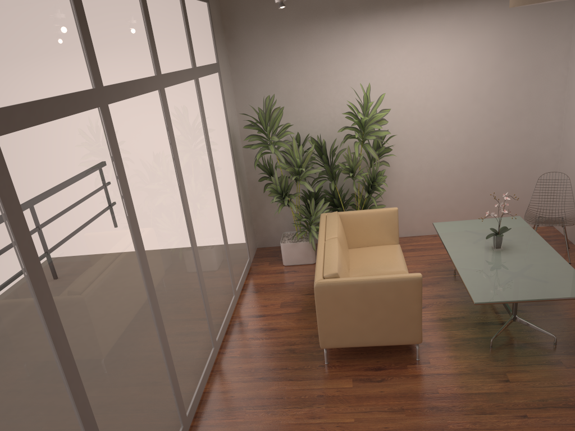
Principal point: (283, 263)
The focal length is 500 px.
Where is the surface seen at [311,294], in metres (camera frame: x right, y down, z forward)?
(0.31, 0.35, 5.55)

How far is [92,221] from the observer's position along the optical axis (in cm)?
257

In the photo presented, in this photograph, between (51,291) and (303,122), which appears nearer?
(51,291)

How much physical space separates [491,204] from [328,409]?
404 centimetres

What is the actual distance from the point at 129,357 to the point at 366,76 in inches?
181

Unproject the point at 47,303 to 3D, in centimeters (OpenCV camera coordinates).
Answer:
(-102, 17, 213)

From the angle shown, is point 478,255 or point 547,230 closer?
point 478,255

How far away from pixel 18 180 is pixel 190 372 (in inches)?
88.3

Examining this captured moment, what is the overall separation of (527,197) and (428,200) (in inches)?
48.9

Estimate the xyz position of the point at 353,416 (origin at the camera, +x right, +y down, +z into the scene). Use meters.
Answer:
(0.52, 1.14, 3.70)

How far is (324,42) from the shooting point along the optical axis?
587cm

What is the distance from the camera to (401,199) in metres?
6.56

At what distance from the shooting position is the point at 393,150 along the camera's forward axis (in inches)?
249

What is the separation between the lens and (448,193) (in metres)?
6.47

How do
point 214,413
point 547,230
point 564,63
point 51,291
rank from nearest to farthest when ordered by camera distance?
point 51,291, point 214,413, point 564,63, point 547,230

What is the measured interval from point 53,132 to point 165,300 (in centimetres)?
150

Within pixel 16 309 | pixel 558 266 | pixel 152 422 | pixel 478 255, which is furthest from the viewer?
pixel 478 255

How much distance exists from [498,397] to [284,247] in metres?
3.24

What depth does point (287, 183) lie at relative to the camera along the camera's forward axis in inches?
233

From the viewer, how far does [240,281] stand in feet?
19.1

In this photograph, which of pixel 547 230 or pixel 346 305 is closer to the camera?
pixel 346 305

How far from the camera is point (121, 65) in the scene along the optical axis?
3039mm

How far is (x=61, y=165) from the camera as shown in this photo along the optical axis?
2.33m
